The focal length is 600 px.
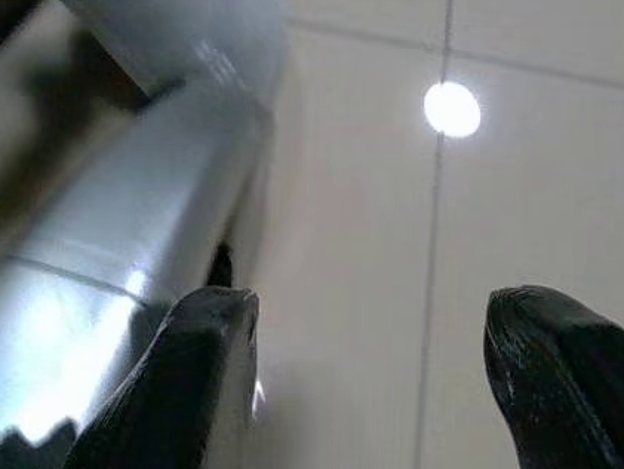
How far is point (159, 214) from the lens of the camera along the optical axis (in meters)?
0.25

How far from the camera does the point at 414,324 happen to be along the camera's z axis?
0.72 meters

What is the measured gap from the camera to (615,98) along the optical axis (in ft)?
2.80

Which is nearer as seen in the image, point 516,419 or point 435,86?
point 516,419

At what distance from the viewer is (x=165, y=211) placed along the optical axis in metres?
0.25

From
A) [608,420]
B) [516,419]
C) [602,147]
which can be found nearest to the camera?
[608,420]

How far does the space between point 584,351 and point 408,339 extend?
654 mm

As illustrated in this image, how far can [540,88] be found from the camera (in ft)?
2.75

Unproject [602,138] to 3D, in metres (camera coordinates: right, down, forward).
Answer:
(0.403, -0.132, 0.835)

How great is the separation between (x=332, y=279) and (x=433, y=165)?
20.2 centimetres

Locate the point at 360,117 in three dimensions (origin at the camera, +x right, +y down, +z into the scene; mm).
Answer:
(62, -148, 779)

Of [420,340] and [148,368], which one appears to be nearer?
[148,368]

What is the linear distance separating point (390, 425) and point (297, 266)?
0.21 m

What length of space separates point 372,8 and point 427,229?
0.31m

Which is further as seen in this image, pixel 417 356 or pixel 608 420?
pixel 417 356

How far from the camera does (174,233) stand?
0.25m

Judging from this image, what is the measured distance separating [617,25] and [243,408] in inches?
38.45

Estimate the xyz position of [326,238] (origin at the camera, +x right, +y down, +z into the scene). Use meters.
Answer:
(0.018, 0.005, 0.729)

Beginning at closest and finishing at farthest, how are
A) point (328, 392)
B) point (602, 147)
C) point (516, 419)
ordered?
1. point (516, 419)
2. point (328, 392)
3. point (602, 147)

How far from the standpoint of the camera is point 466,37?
837 millimetres

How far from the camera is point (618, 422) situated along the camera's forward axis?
0.199 ft

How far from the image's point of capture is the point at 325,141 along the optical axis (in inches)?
30.00

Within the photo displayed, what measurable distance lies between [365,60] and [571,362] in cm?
77.2
